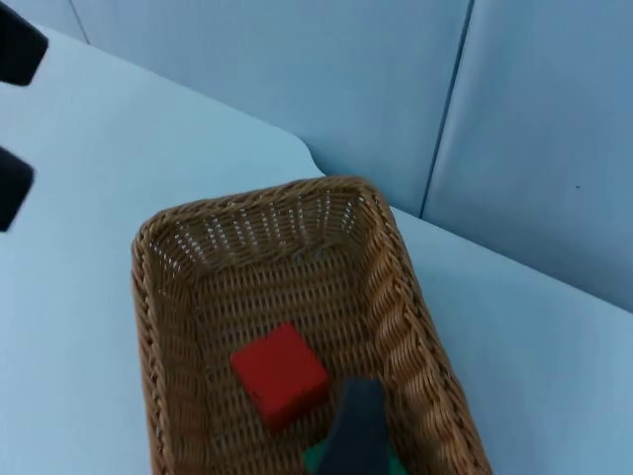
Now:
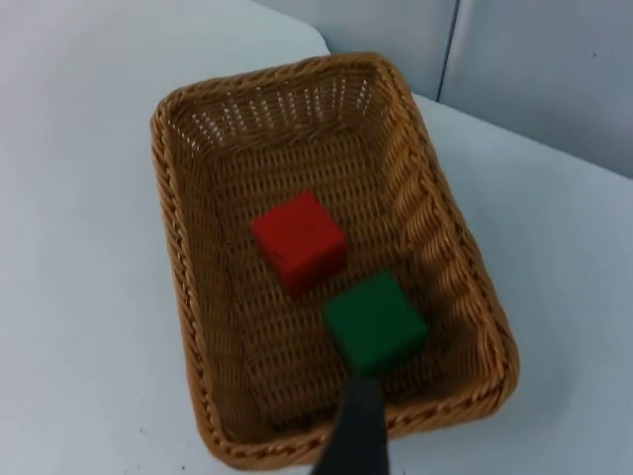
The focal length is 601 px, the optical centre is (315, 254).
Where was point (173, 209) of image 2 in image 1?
[150, 342]
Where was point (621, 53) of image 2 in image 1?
[604, 189]
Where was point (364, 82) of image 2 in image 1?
[348, 204]
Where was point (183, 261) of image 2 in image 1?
[158, 402]
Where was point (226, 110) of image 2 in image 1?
[210, 229]
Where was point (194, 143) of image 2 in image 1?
[175, 264]
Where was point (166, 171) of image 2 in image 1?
[145, 300]
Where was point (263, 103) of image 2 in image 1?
[247, 223]
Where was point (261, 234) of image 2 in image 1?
[240, 371]
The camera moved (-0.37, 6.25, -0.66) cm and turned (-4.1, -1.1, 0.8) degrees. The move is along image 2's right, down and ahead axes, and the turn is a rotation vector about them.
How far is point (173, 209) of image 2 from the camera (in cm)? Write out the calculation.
In image 1: (150, 342)
Lens distortion: small
With the camera's turn undone = (150, 342) rotated by (4.1, 1.1, -0.8) degrees = (165, 300)
Disparity in y = 300 - 209 = 91 px
Pixels from centre = 300 - 254 = 46 px
Depth = (focal length * move down - pixels from centre * move ahead) / disparity = (601 * 6.25 - 46 * (-0.66)) / 91 = (3756.25 - (-30.36)) / 91 = 3786.61 / 91 = 41.6 cm
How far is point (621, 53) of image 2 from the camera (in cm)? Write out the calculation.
In image 1: (604, 189)
Lens distortion: small
With the camera's turn undone = (604, 189) rotated by (4.1, 1.1, -0.8) degrees = (620, 140)
Disparity in y = 140 - 53 = 87 px
Pixels from centre = 140 - 254 = -114 px
Depth = (focal length * move down - pixels from centre * move ahead) / disparity = (601 * 6.25 - (-114) * (-0.66)) / 87 = (3756.25 - 75.24) / 87 = 3681.01 / 87 = 42.3 cm
